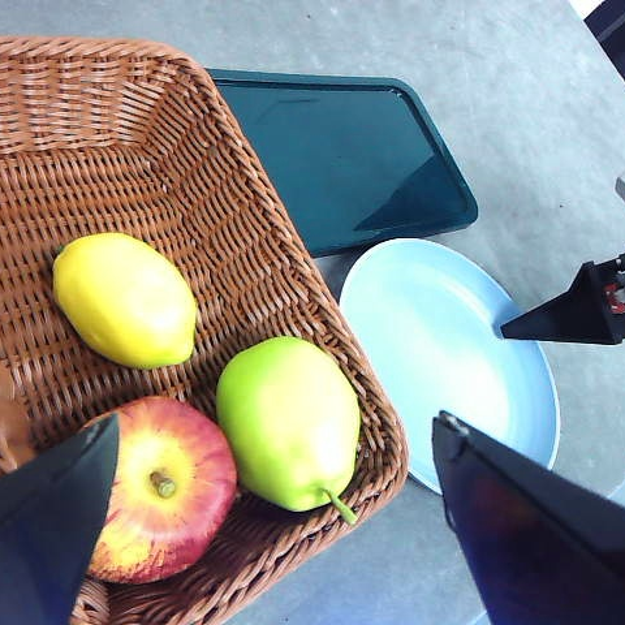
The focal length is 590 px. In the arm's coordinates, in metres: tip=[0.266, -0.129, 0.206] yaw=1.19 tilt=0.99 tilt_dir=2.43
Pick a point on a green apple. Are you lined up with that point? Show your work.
Green apple: at (288, 417)
Where the gripper would land if lowered straight down: (94, 578)
Error right in the picture ≈ 0.059 m
Error up in the picture ≈ 0.059 m
Picture right, in the arm's axes = (cos(yaw), sin(yaw)) = (cos(1.19), sin(1.19)) = (0.372, 0.928)
Picture up, in the arm's axes = (-sin(yaw), cos(yaw)) = (-0.928, 0.372)
Move = error right × picture right + error up × picture up = 0.059 × (0.372, 0.928) + 0.059 × (-0.928, 0.372) = (-0.033, 0.077) m
Goal = tip + move = (0.266, -0.129) + (-0.033, 0.077) = (0.233, -0.052) m
Length of the move = √((-0.033)² + 0.077²) = 0.084 m
Lined up (within 0.02 m)? 0.084 ≥ 0.02, so no
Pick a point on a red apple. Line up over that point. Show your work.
Red apple: at (166, 483)
Where the gripper would land if lowered straight down: (94, 578)
Error right in the picture ≈ 0.010 m
Error up in the picture ≈ 0.027 m
Picture right, in the arm's axes = (cos(yaw), sin(yaw)) = (cos(1.19), sin(1.19)) = (0.372, 0.928)
Picture up, in the arm's axes = (-sin(yaw), cos(yaw)) = (-0.928, 0.372)
Move = error right × picture right + error up × picture up = 0.010 × (0.372, 0.928) + 0.027 × (-0.928, 0.372) = (-0.021, 0.019) m
Goal = tip + move = (0.266, -0.129) + (-0.021, 0.019) = (0.245, -0.110) m
Length of the move = √((-0.021)² + 0.019²) = 0.028 m
Lined up before moving (within 0.02 m)? 0.028 ≥ 0.02, so no
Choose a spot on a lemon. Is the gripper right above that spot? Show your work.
Lemon: at (126, 300)
Where the gripper would land if lowered straight down: (94, 578)
Error right in the picture ≈ -0.015 m, after correcting for the viewing angle (in raw pixels, the point is right of the landing spot)
Error up in the picture ≈ 0.110 m
Picture right, in the arm's axes = (cos(yaw), sin(yaw)) = (cos(1.19), sin(1.19)) = (0.372, 0.928)
Picture up, in the arm's axes = (-sin(yaw), cos(yaw)) = (-0.928, 0.372)
Move = error right × picture right + error up × picture up = -0.015 × (0.372, 0.928) + 0.110 × (-0.928, 0.372) = (-0.108, 0.027) m
Goal = tip + move = (0.266, -0.129) + (-0.108, 0.027) = (0.158, -0.102) m
Length of the move = √((-0.108)² + 0.027²) = 0.111 m
Lined up (within 0.02 m)? 0.111 ≥ 0.02, so no
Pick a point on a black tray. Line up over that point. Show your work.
Black tray: at (347, 156)
Where the gripper would land if lowered straight down: (94, 578)
Error right in the picture ≈ 0.152 m
Error up in the picture ≈ 0.328 m
Picture right, in the arm's axes = (cos(yaw), sin(yaw)) = (cos(1.19), sin(1.19)) = (0.372, 0.928)
Picture up, in the arm's axes = (-sin(yaw), cos(yaw)) = (-0.928, 0.372)
Move = error right × picture right + error up × picture up = 0.152 × (0.372, 0.928) + 0.328 × (-0.928, 0.372) = (-0.248, 0.263) m
Goal = tip + move = (0.266, -0.129) + (-0.248, 0.263) = (0.018, 0.134) m
Length of the move = √((-0.248)² + 0.263²) = 0.361 m
Lined up before moving (within 0.02 m)? 0.361 ≥ 0.02, so no
